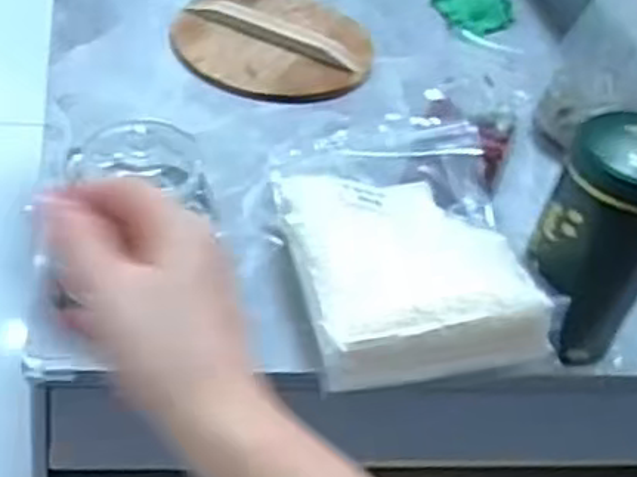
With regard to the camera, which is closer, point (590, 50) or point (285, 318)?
point (285, 318)

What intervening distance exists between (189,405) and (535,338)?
490 millimetres

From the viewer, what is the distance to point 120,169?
2.288ft

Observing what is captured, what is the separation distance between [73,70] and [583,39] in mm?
570

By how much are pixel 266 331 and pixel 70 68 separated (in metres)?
0.428

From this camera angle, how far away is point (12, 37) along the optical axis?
1786 mm

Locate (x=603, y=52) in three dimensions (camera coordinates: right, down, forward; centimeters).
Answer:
(29.9, -19.8, 104.2)

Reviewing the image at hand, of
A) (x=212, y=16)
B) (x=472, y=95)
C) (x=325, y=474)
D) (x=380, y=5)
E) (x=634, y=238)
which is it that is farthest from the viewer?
(x=380, y=5)

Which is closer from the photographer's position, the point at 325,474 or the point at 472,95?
the point at 325,474

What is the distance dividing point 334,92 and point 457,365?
41.3cm

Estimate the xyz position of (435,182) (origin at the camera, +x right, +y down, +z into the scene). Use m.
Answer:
(0.109, -0.053, 0.910)

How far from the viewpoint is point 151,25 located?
1.120 metres

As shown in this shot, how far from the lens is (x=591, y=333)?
830 millimetres

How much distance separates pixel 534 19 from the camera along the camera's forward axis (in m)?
1.287

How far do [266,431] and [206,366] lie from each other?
0.033 metres

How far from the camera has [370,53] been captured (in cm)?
114.7

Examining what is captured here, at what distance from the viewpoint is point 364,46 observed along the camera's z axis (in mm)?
1146

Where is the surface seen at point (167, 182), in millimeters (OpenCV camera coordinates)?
(-117, -44, 713)

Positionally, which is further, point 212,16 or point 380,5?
point 380,5

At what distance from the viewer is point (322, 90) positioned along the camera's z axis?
106.6 cm

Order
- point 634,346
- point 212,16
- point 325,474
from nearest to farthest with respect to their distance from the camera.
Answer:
1. point 325,474
2. point 634,346
3. point 212,16

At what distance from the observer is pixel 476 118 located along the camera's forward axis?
90.4cm

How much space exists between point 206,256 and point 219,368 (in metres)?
0.044
